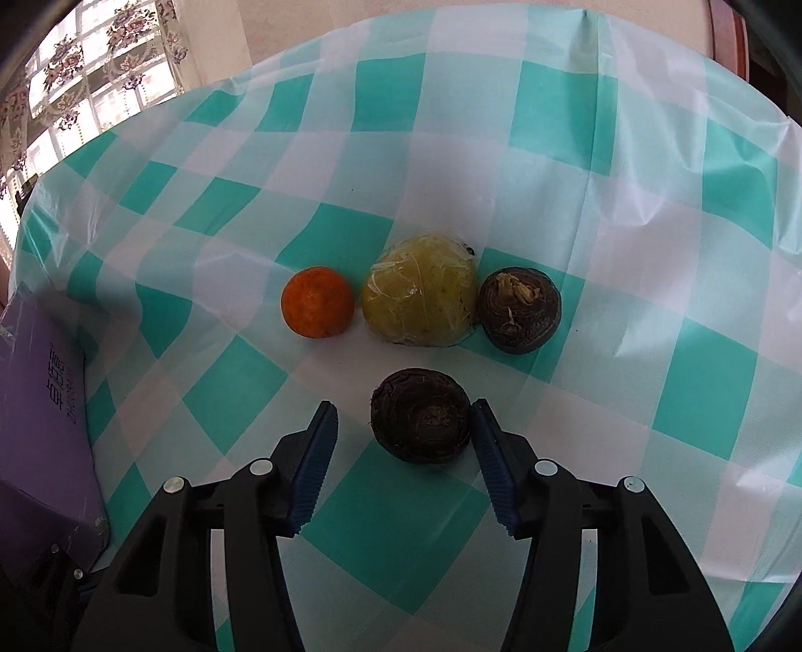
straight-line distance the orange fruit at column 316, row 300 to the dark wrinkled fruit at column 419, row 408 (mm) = 74
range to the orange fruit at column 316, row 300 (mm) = 146
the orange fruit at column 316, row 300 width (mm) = 38
